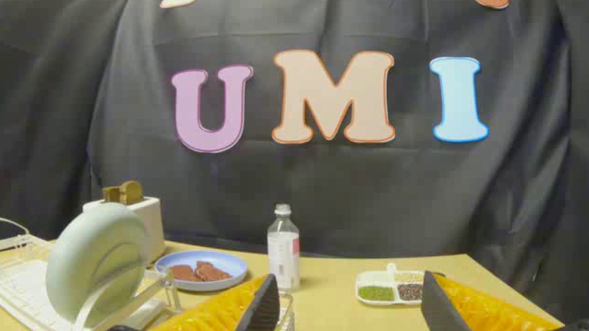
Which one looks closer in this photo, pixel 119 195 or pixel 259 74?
pixel 119 195

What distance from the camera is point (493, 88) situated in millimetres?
731

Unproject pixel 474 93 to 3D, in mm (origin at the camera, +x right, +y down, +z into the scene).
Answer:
(512, -244, 744)

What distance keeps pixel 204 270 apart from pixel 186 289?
75 mm

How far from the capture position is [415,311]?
414mm

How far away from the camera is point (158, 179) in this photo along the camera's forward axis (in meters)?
0.955

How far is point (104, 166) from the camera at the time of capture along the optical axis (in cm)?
98.5

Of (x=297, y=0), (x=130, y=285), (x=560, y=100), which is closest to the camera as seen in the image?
(x=130, y=285)

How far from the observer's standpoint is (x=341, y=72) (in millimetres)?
839

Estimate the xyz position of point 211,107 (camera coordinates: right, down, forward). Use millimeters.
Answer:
(-269, -207, 925)

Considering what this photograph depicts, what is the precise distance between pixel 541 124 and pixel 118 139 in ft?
4.655

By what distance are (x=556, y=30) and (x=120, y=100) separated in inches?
63.80

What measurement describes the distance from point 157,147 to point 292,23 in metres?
0.638

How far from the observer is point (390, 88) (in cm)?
81.0

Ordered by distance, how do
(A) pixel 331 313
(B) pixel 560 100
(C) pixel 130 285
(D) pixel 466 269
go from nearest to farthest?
(C) pixel 130 285, (A) pixel 331 313, (D) pixel 466 269, (B) pixel 560 100

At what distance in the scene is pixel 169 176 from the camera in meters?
0.949

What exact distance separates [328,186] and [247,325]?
75.5 cm

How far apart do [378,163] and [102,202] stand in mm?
721

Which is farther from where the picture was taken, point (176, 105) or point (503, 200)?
point (176, 105)

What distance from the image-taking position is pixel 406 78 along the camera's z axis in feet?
2.630

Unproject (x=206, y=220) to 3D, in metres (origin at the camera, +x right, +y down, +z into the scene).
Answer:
(-0.286, 0.198, 0.923)

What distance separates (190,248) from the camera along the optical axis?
2.633 ft

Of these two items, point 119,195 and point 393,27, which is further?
point 393,27
